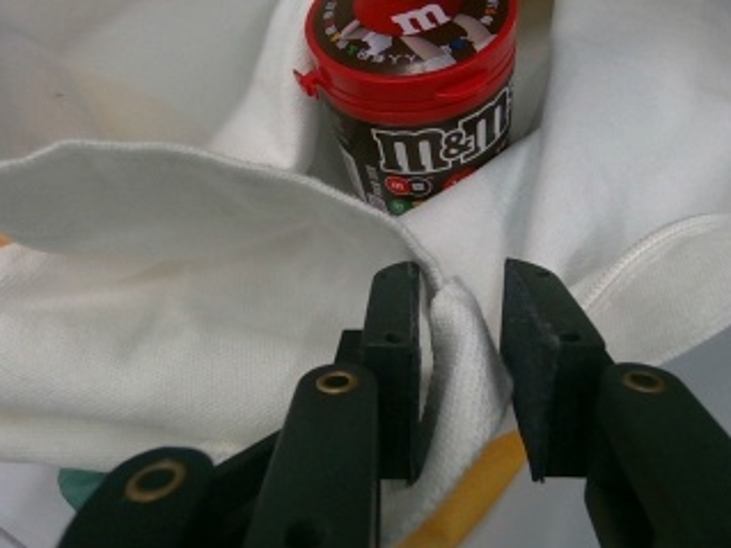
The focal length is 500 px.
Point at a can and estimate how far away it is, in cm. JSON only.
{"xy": [409, 79], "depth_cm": 13.3}
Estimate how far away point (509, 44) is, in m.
0.142
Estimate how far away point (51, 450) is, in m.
0.103
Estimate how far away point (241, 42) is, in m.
0.182
